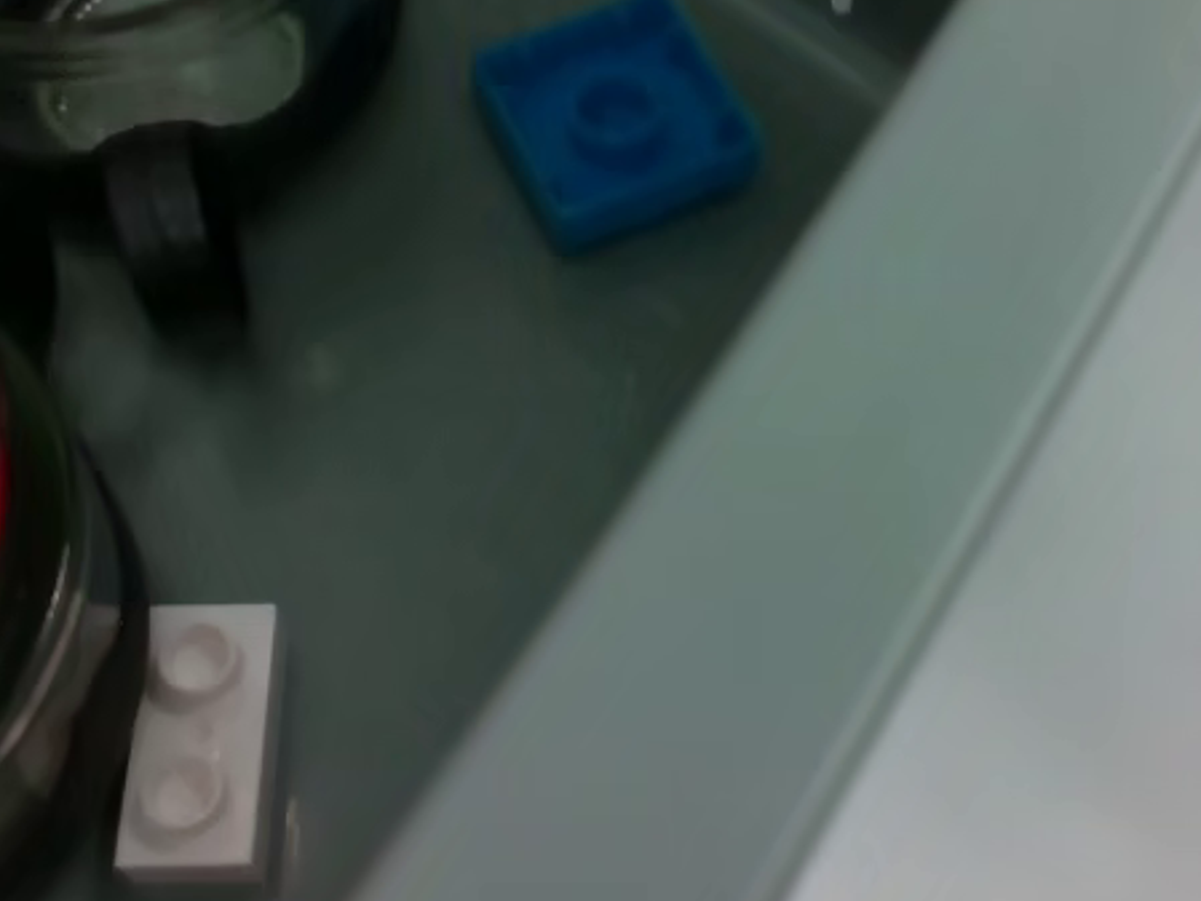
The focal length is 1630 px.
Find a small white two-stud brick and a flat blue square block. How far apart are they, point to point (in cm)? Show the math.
Small white two-stud brick: at (201, 741), depth: about 19.3 cm
Flat blue square block: at (613, 113), depth: about 23.7 cm
Offset in the image plane: about 9.5 cm
Depth offset = 23.7 - 19.3 = 4.4 cm
Distance = sqrt(offset in the image plane^2 + depth offset^2) = sqrt(9.5^2 + 4.4^2) = 10.5 cm
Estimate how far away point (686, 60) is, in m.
0.240
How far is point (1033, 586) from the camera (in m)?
0.215
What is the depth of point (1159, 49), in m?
0.061
